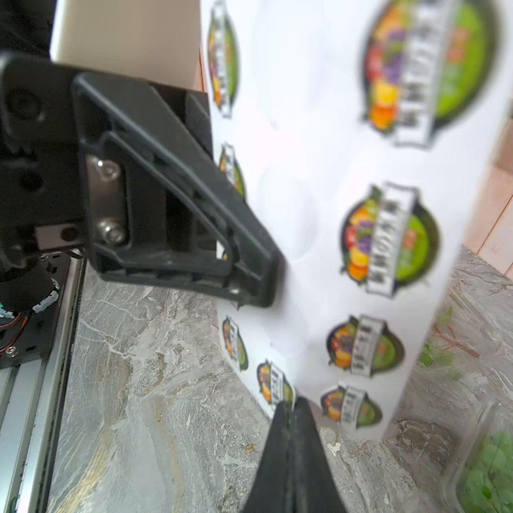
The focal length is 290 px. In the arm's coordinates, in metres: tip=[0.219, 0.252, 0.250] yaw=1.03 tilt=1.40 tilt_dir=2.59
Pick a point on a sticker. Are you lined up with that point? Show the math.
Sticker: at (389, 237)
Where the gripper would land if lowered straight down: (296, 416)
Gap right in the picture ≈ 0.016 m
Gap up in the picture ≈ 0.005 m
Picture right, in the arm's axes = (cos(yaw), sin(yaw)) = (cos(1.03), sin(1.03)) = (0.515, 0.857)
Picture up, in the arm's axes = (-sin(yaw), cos(yaw)) = (-0.857, 0.515)
Move = gap right × picture right + gap up × picture up = 0.016 × (0.515, 0.857) + 0.005 × (-0.857, 0.515) = (0.004, 0.016) m
Goal = tip + move = (0.219, 0.252) + (0.004, 0.016) = (0.223, 0.268) m
Length of the move = √(0.004² + 0.016²) = 0.016 m
Lined up (within 0.02 m)? 0.016 < 0.02, so yes
